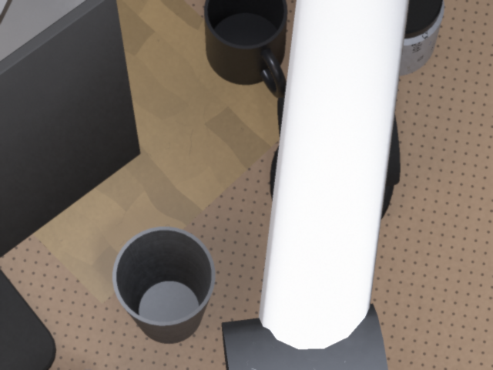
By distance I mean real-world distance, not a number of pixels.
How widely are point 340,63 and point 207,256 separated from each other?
1.503 ft

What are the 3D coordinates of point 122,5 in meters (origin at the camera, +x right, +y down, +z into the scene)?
(-0.115, -0.166, 1.592)

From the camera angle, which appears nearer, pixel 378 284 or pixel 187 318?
pixel 187 318

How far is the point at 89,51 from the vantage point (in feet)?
3.959

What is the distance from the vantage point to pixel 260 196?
5.028 feet

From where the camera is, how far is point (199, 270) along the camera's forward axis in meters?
1.443

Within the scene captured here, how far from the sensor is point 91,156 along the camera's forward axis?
1378 mm

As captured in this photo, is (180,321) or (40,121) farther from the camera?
(180,321)

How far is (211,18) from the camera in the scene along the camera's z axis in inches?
60.93

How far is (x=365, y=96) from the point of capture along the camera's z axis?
38.14 inches

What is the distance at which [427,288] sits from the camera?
4.940ft

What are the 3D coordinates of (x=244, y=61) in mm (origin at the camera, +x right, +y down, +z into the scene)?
(-2, -109, 1514)

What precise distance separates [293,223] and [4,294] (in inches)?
22.30

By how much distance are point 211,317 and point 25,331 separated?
160 millimetres

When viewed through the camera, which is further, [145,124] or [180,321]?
[145,124]

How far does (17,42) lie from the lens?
1.567 m

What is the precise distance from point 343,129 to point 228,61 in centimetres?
56.4
